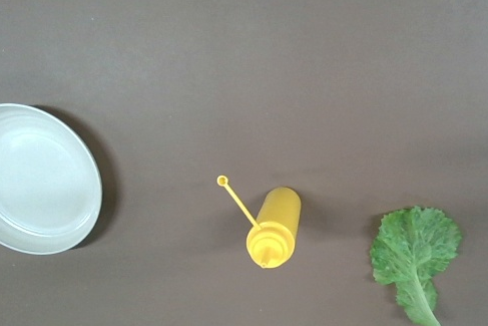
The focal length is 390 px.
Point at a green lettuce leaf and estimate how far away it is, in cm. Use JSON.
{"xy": [415, 244], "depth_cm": 49.3}
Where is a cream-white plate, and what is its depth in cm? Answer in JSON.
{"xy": [39, 178], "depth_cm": 51.1}
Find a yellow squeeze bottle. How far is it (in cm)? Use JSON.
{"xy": [271, 243], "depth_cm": 36.3}
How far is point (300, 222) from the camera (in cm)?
51.4
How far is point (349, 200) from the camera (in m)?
0.503
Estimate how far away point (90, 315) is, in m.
0.572
